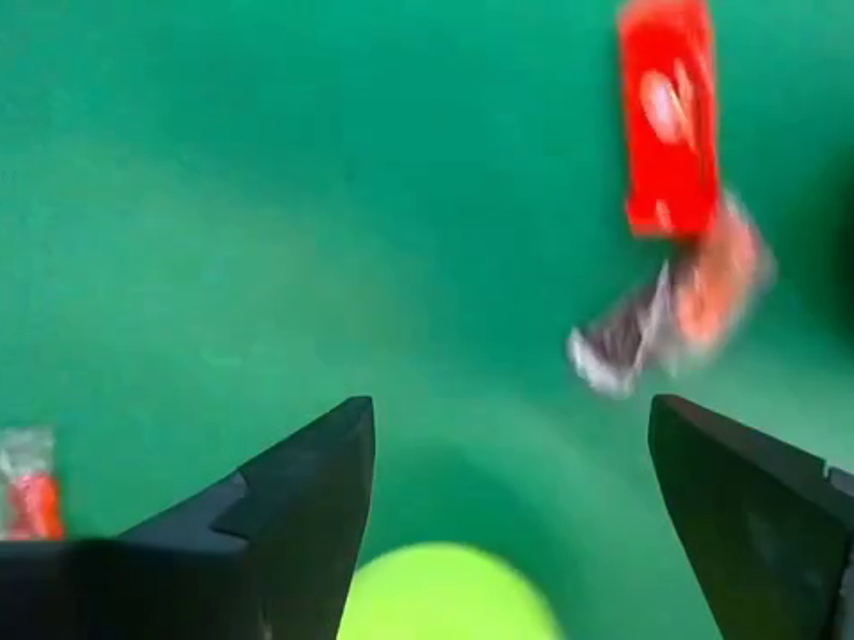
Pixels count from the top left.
**Question:** In pixel coordinates with the origin at the top-left and y increasing downward, which has the larger y value: the red candy bar or the crumpled wrapper?
[A] the crumpled wrapper
[B] the red candy bar
**Answer:** A

**Question:** Turn the image a quarter turn anticlockwise: which of the red candy bar or the crumpled wrapper is then nearer the right-hand edge?
[A] the red candy bar
[B] the crumpled wrapper
**Answer:** B

**Question:** If a tool sits on the left side of the red candy bar in the camera's view and pushes it sideways, will the red candy bar move away from the gripper?
[A] no
[B] yes
**Answer:** B

**Question:** In a 1x2 grid whose cells are indexed by decreasing x, which cell contains the red candy bar, column 0 or column 1?
[A] column 0
[B] column 1
**Answer:** A

**Question:** A hand reaching in from which edge of the photo is less likely to knock the crumpled wrapper, left or right?
[A] right
[B] left
**Answer:** B

